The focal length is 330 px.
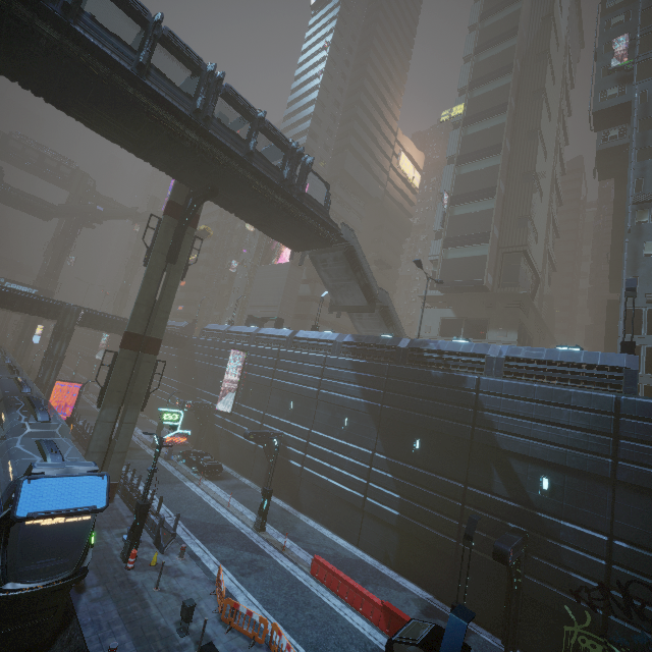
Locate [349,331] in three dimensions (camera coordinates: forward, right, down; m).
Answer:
(61.56, 4.52, 1.06)

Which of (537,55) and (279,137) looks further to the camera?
(537,55)

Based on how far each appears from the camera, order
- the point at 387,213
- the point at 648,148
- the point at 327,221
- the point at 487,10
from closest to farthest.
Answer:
the point at 327,221, the point at 648,148, the point at 487,10, the point at 387,213

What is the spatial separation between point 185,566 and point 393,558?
11556mm

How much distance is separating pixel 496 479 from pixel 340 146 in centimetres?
5663

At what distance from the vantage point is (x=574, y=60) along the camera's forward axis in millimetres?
58031

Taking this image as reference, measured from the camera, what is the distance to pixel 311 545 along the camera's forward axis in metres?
19.9

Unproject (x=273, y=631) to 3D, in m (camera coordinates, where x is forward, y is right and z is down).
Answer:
(11.73, -1.89, 10.98)

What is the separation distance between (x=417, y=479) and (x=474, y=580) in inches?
203

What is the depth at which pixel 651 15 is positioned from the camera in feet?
101

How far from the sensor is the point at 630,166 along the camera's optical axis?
1128 inches

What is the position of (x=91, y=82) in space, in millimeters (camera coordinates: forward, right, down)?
(14227, -10248, -10648)

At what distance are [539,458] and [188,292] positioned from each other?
69.6m

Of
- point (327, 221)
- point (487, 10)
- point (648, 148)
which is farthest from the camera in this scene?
point (487, 10)

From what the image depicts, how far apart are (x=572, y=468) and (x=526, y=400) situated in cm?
344

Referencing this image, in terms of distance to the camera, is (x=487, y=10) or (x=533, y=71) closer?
(x=533, y=71)

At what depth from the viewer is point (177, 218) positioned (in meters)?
21.9

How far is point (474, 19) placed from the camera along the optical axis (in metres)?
52.2

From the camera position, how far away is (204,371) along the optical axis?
1548 inches

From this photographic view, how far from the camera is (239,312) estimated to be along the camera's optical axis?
202 ft

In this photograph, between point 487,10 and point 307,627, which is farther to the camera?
point 487,10

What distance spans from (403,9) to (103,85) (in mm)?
79277

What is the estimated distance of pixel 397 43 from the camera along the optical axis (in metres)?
65.3
